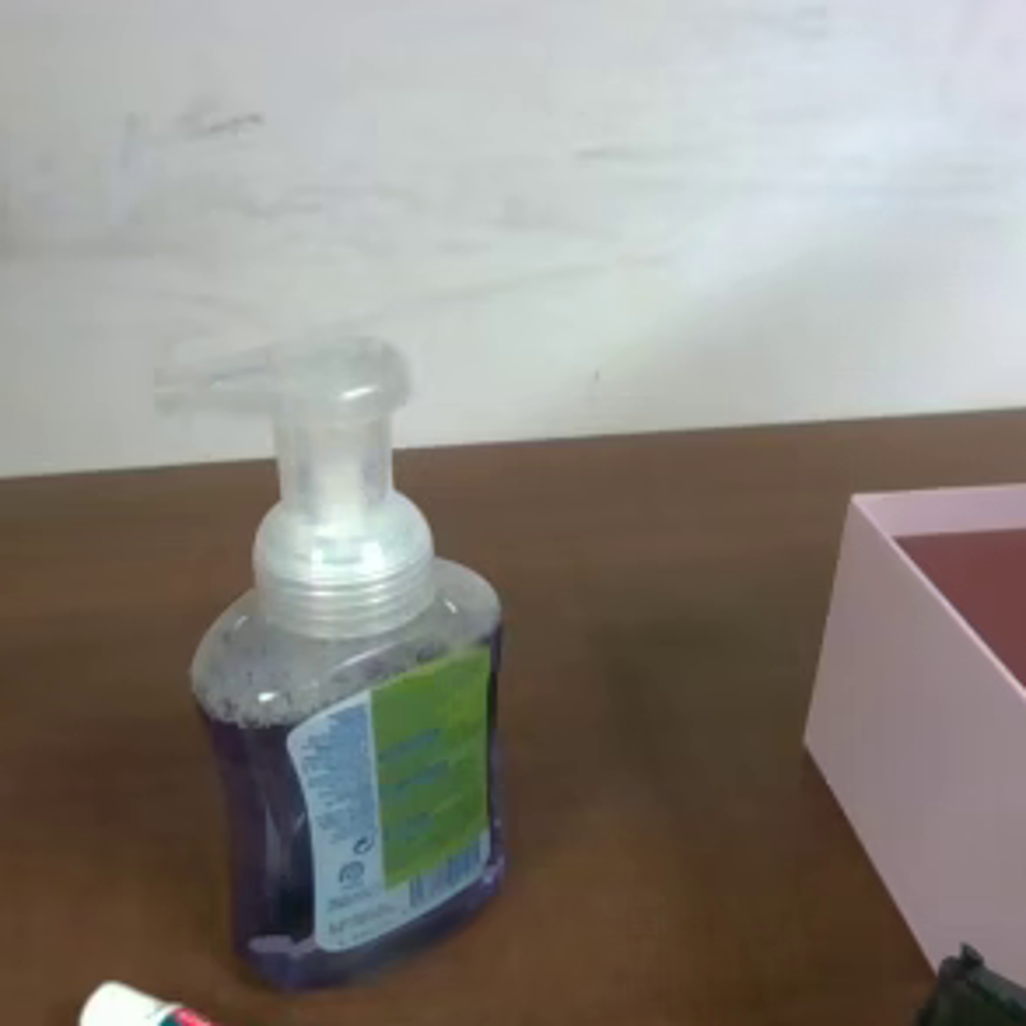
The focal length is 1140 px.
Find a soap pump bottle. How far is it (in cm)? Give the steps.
Pixel: (351, 653)
Edge pixels: (195, 677), (498, 642)
Span in the image = sqrt((498 - 195)^2 + (677 - 642)^2) = 305 px
Physical span ≈ 7.2 cm
Depth = focal length * physical span / span in the image = 1140 * 7.2 / 305 = 26.9 cm
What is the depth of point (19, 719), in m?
0.422
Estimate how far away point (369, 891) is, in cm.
29.0
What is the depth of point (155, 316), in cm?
57.4
